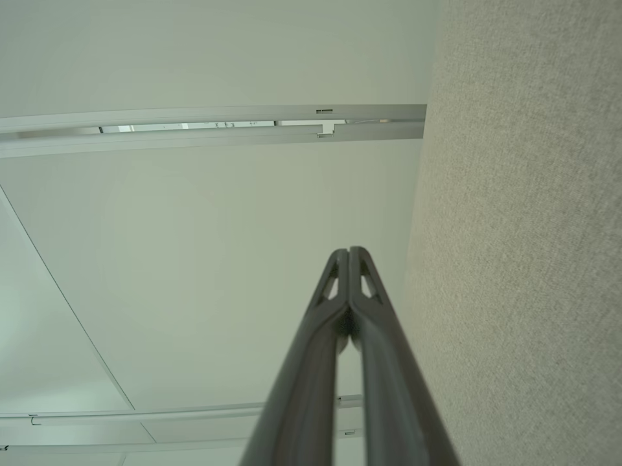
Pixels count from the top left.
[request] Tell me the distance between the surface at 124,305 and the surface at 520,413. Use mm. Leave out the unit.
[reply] 973
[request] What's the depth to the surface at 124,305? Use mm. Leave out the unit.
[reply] 916
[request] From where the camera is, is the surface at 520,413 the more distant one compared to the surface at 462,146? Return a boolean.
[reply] false
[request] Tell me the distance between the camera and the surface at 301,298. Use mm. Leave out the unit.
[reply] 923
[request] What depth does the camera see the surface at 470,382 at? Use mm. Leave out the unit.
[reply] 266
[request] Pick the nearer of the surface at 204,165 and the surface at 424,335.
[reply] surface at 424,335
